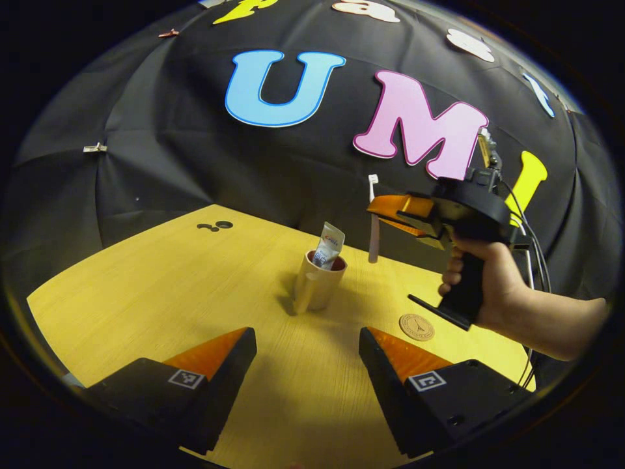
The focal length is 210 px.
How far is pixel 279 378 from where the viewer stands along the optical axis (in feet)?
0.702

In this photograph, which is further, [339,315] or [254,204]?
[254,204]

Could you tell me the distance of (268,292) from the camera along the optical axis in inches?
15.21

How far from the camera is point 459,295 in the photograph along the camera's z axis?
165 mm

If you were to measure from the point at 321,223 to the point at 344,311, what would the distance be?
351 mm

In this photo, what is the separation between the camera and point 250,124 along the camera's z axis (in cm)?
49.7

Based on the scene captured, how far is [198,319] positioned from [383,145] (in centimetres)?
58.1

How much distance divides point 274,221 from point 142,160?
581 millimetres

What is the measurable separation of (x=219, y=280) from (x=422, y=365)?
0.381 m

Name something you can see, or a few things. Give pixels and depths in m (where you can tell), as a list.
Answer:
- round brown coaster (416, 327): 0.370 m
- white toothbrush (373, 225)
- wooden tabletop (168, 286): 0.302 m
- toothpaste tube (329, 245): 0.338 m
- beige cup (321, 290): 0.351 m

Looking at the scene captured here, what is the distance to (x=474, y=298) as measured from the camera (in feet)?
0.493

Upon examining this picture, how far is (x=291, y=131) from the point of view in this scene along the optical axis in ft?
1.626

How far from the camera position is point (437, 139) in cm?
42.4

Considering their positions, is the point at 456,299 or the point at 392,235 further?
the point at 392,235

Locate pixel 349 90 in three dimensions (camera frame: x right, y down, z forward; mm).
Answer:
(95, -413, 400)

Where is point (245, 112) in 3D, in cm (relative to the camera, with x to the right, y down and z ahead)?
(-18.5, -38.6, 46.5)

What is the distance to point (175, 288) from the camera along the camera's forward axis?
1.000ft

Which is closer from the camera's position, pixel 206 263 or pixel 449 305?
pixel 449 305
